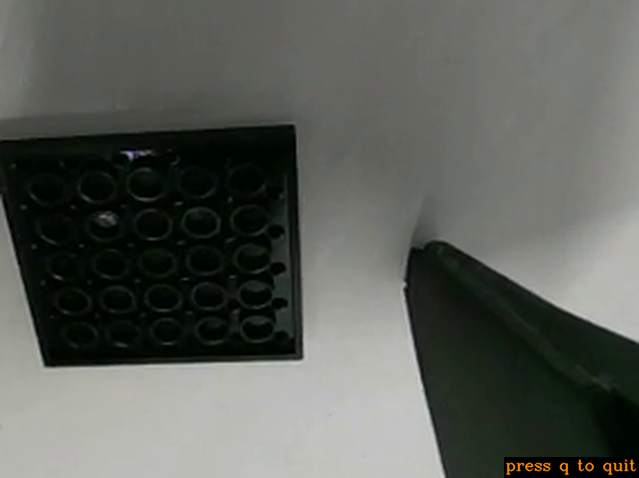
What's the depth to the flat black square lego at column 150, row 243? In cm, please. roughly 14.2cm
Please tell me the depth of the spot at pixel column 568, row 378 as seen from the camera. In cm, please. roughly 9.4cm
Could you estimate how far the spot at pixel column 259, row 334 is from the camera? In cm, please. roughly 15.7cm
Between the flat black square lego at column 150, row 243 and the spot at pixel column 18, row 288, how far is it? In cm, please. roughly 2.6cm
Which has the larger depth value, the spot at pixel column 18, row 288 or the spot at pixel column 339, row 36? the spot at pixel column 18, row 288
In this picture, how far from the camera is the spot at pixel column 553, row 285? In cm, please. roughly 15.7cm
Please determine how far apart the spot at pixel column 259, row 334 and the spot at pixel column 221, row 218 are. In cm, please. roughly 2.6cm
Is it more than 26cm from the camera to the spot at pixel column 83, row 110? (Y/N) N
